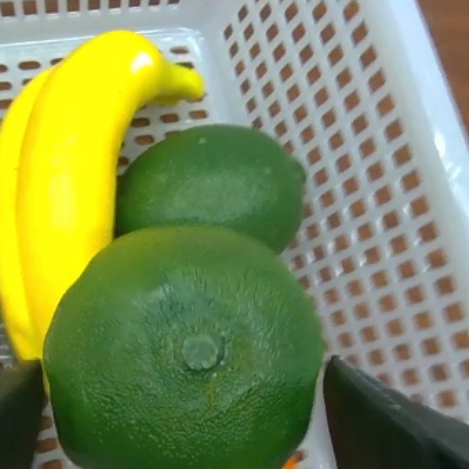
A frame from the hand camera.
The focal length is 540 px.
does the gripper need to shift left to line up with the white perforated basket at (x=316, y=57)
No
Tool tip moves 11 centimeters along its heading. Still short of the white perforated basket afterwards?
Yes
